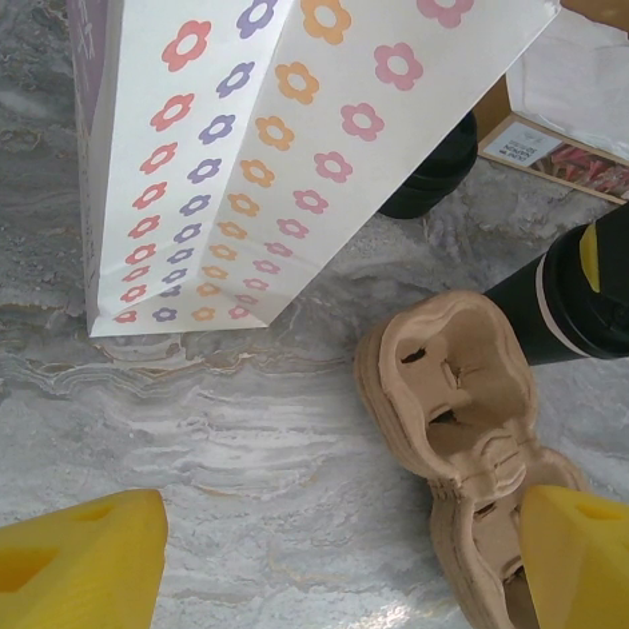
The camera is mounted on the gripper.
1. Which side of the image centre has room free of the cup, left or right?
left
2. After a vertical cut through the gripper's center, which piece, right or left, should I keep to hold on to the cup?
right
